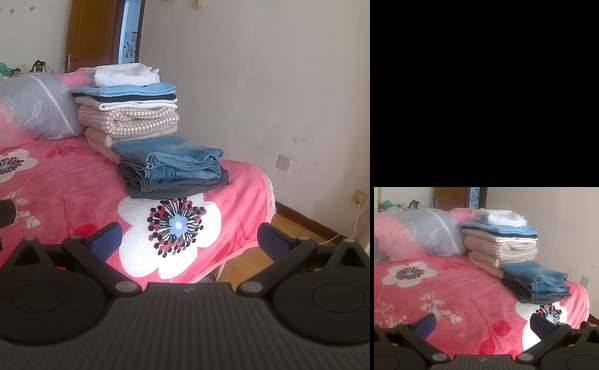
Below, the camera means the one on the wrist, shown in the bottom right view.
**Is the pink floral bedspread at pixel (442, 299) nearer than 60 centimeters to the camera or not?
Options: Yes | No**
Yes

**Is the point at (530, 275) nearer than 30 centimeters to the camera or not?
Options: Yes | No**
No

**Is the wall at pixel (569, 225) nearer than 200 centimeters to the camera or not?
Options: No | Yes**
Yes

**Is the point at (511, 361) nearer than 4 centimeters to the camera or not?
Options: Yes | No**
No

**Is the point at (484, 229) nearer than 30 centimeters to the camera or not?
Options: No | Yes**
No

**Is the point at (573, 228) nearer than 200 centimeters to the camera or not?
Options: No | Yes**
Yes

